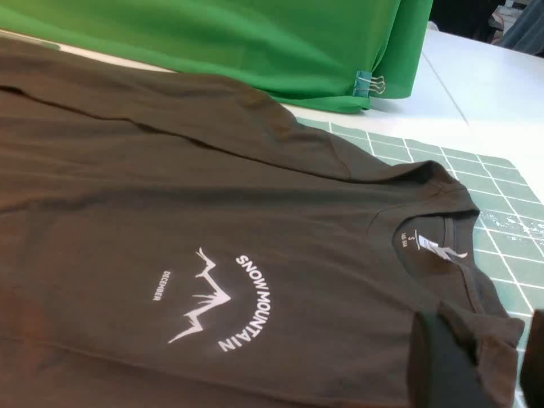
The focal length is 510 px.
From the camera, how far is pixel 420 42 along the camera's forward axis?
0.674 m

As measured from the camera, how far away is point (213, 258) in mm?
381

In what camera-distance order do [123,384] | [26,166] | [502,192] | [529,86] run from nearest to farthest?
[123,384] → [26,166] → [502,192] → [529,86]

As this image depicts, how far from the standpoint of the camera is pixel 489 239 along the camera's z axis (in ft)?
1.556

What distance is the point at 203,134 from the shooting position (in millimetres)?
533

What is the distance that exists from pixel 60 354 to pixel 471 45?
120.4 cm

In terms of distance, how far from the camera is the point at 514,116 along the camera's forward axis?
2.677 ft

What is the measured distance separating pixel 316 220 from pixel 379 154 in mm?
178

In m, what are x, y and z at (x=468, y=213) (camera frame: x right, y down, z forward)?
(0.192, 0.009, 0.494)

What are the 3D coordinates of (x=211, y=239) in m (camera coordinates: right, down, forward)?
(-0.047, 0.027, 0.400)

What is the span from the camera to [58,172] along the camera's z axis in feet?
1.389

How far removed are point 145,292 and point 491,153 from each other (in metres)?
0.501

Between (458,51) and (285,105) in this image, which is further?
(458,51)

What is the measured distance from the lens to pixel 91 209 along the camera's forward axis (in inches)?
15.64

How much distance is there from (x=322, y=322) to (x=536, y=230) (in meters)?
0.287

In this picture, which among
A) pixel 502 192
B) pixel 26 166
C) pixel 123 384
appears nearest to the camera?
pixel 123 384

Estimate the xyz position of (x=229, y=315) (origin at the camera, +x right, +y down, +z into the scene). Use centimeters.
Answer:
(-2.8, 7.3, 33.7)

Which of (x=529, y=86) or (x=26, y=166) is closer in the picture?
(x=26, y=166)

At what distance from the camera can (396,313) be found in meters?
0.359

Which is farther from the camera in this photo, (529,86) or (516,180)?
(529,86)

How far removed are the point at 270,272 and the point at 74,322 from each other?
137 mm

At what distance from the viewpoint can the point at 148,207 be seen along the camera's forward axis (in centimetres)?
41.6

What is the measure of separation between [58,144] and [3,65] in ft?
0.538
